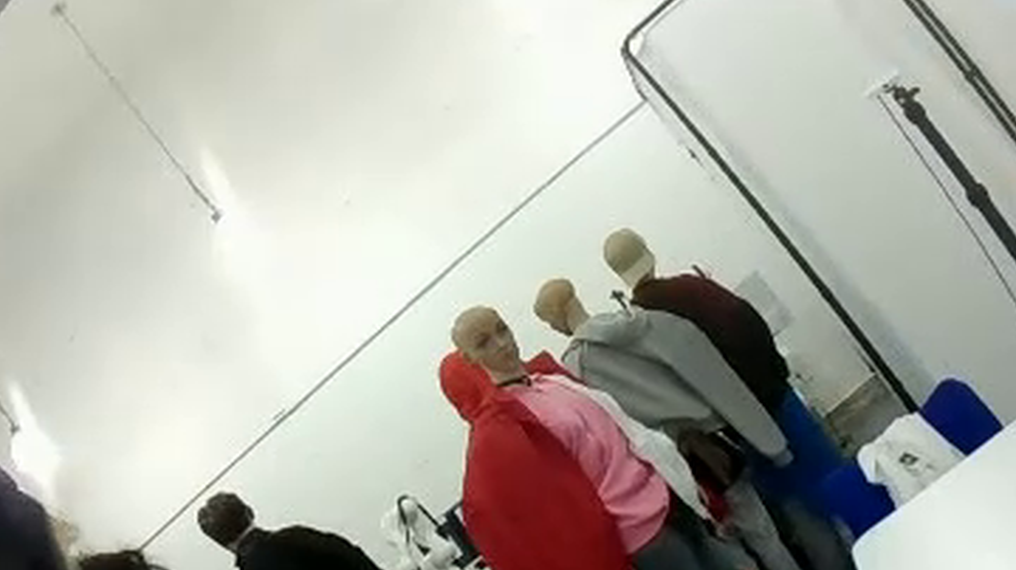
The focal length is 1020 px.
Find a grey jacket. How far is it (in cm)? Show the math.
Position in the image: (639, 356)
Opposite edges: (591, 319), (779, 455)
Size in the image = √((779 − 591)² + (455 − 319)²) = 232 px
Real size ≈ 79.4 cm
Distance = focal length × real size / size in the image = 1020 × 79.4 / 232 = 349.1 cm
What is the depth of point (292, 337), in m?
5.428
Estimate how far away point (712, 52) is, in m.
3.326
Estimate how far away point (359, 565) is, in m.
3.356
